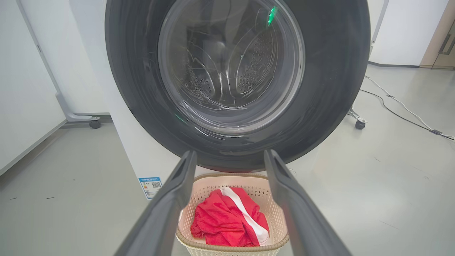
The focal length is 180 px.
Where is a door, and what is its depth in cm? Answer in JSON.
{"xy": [334, 89], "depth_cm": 30.8}
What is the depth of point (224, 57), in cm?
43.2
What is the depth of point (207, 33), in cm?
39.8
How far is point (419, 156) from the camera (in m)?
0.843
